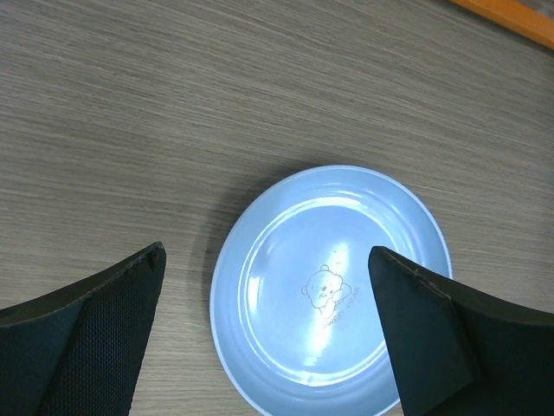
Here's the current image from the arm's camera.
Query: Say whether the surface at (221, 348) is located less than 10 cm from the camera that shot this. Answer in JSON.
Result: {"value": false}
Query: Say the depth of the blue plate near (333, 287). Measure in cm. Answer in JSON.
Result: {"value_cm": 27.8}
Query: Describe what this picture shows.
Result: A light blue plate with a small cartoon animal printed on it sits on a wood-grain surface between two dark gripper fingers, with a strip of orange at the top right corner.
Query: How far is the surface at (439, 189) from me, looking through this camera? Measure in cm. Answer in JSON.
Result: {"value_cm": 31.6}
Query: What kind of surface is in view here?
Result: It is a grey-brown surface with a wood-grain look.
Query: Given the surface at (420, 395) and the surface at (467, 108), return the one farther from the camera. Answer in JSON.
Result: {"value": "surface at (467, 108)"}
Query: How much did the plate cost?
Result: Can't tell from the photo.
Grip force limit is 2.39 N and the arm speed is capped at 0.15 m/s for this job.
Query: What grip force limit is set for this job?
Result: The grip force limit is 2.39 N.
